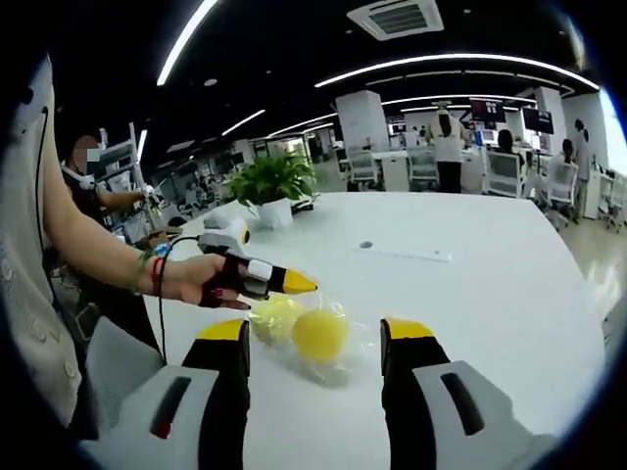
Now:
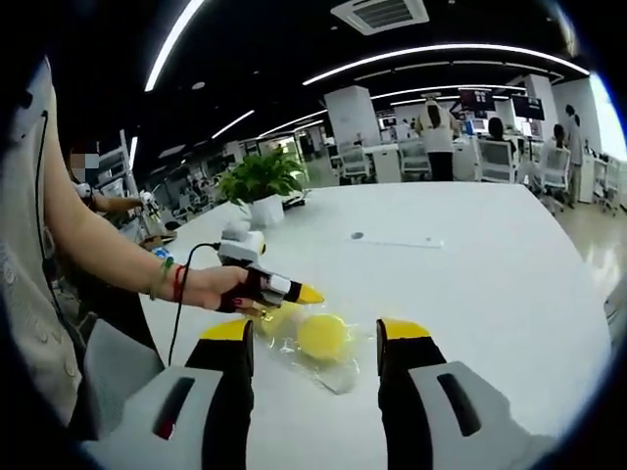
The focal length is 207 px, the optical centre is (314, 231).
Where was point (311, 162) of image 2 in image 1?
[318, 163]
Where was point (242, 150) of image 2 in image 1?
[251, 148]
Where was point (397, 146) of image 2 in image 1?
[406, 153]
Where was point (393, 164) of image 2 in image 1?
[401, 171]
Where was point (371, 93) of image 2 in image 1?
[382, 99]
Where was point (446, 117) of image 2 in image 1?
[456, 126]
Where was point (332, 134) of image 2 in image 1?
[341, 138]
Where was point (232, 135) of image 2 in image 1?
[241, 133]
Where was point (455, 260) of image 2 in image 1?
[461, 276]
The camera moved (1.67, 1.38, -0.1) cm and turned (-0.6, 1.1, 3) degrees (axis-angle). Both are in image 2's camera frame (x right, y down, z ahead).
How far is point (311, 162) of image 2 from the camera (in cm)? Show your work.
In image 1: (318, 163)
Lens distortion: small
Corrected for the turn = (318, 163) rotated by (0.6, -1.1, -3) degrees = (310, 161)
Parallax in x = 310 - 311 = -1 px, too small to triangulate
Depth by eye ~ 531.6 cm
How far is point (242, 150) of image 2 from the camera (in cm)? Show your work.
In image 1: (251, 148)
Lens distortion: too large to triangulate
Depth by eye ~ 559.8 cm
